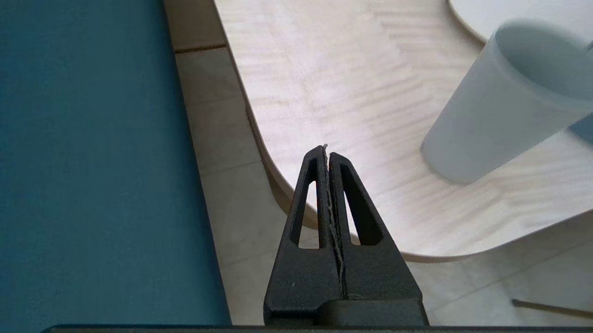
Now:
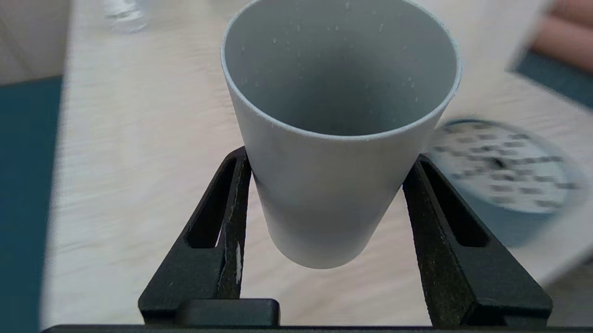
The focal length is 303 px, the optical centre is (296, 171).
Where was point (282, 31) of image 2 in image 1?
out of view
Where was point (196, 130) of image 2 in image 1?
[334, 17]
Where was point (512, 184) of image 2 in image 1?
out of view
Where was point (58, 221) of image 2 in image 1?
[243, 80]
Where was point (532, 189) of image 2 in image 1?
out of view
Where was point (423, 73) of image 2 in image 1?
out of view
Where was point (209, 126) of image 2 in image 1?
[345, 15]
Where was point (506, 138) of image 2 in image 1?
out of view
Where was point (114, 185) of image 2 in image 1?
[278, 57]
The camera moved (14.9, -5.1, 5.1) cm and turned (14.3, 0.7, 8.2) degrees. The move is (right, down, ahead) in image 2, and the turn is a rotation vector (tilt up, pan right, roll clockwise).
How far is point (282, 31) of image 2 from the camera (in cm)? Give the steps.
In image 1: out of view, so can't triangulate
Depth by eye: about 11.2 cm
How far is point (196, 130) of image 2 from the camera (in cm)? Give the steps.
In image 1: (334, 17)
Lens distortion: small
Without the rotation = (334, 17) rotated by (-14.3, -0.7, -8.2) degrees = (312, 100)
Parallax in x = 312 - 196 = 116 px
Pixels from centre = 312 - 296 = 16 px
Depth = (focal length * move right - pixels from centre * move ahead) / parallax = (303 * 14.9 - 16 * 5.1) / 116 = (4514.7 - 81.6) / 116 = 4433.1 / 116 = 38.2 cm
